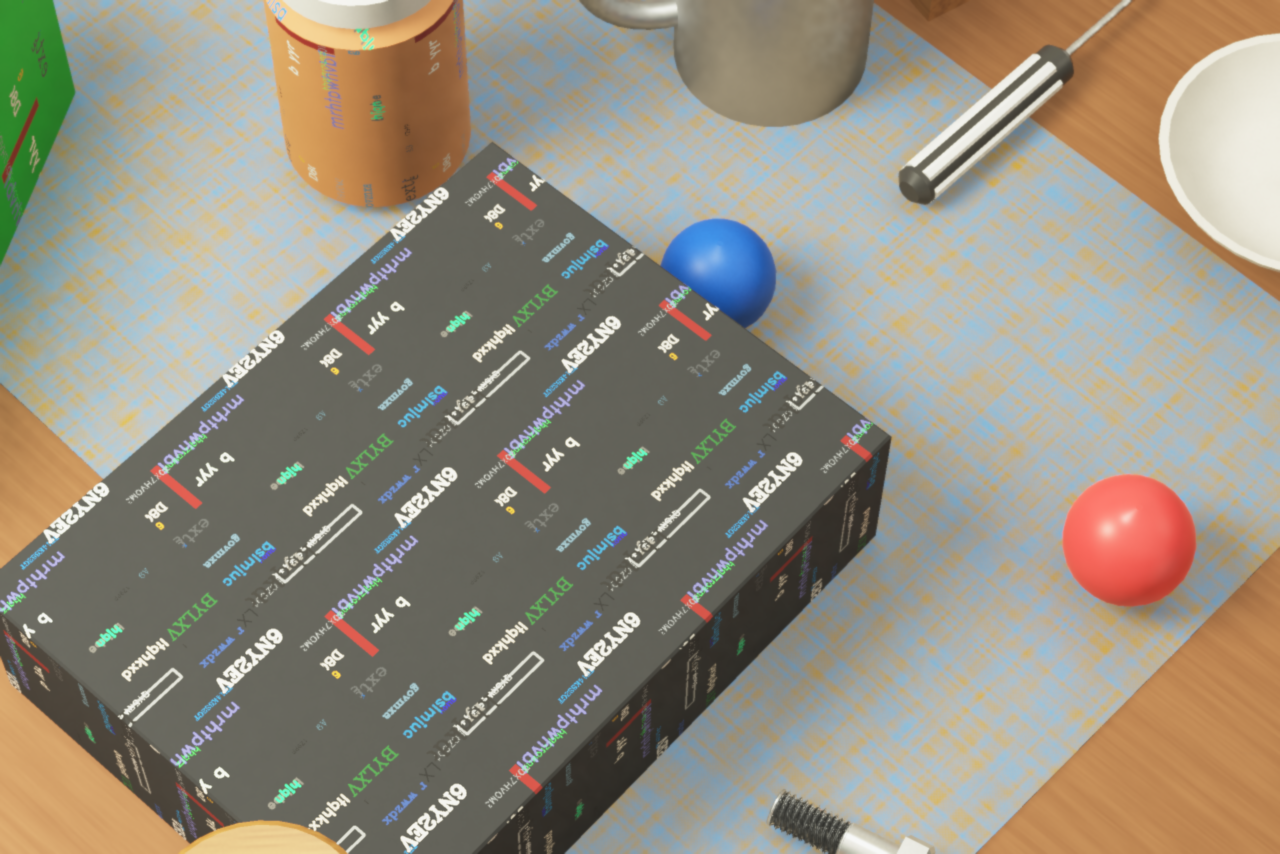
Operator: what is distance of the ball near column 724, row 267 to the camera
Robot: 920 mm
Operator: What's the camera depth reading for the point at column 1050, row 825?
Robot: 862 mm
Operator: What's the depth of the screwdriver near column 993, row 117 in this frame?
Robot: 977 mm
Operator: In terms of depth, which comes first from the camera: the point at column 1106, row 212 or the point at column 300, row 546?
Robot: the point at column 300, row 546
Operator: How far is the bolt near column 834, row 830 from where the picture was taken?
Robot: 844 mm
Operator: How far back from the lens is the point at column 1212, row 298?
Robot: 959 mm
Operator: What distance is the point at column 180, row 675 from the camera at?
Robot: 816 mm
